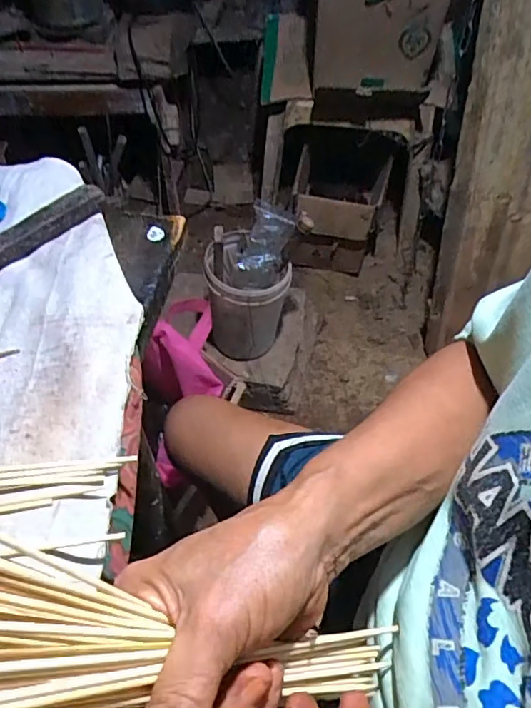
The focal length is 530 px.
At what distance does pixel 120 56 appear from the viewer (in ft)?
3.55

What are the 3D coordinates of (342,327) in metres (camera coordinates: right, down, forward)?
(0.196, -0.068, 1.365)

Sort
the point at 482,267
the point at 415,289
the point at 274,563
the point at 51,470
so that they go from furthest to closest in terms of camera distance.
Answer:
the point at 415,289, the point at 482,267, the point at 51,470, the point at 274,563

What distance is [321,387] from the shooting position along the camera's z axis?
121.3 cm

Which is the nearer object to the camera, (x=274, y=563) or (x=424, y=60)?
(x=274, y=563)

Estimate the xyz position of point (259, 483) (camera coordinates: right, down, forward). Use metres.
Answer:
(-0.006, 0.125, 0.514)

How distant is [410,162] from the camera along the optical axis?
4.407 feet

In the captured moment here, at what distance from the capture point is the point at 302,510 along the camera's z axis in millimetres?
238

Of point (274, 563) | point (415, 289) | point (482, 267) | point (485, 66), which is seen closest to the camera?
point (274, 563)

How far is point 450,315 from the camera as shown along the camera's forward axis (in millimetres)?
1188

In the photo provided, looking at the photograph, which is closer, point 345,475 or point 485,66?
point 345,475

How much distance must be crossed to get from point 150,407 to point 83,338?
25.44 inches

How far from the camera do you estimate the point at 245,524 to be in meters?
0.23

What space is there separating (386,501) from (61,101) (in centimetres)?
114.1

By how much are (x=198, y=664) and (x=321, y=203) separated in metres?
1.19

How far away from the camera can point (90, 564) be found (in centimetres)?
27.7

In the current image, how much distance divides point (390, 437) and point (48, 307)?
9.72 inches

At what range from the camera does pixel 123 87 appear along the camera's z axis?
1.12 m

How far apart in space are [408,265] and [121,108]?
0.83 metres

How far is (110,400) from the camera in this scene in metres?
0.32

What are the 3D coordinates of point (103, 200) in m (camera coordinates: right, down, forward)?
(-0.133, -0.126, 0.440)

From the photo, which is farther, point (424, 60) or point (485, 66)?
point (424, 60)

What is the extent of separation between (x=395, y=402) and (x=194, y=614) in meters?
0.17
